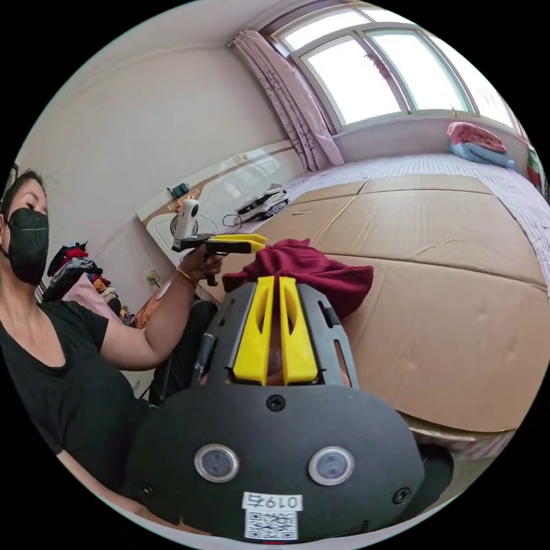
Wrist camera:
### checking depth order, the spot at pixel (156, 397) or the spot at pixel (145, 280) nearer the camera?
The spot at pixel (156, 397)

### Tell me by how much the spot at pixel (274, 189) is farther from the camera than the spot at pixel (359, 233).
63.9 centimetres

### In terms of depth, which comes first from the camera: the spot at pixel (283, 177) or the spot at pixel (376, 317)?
The spot at pixel (376, 317)

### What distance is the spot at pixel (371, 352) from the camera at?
17.5 centimetres

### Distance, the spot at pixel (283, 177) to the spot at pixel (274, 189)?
90.1 centimetres

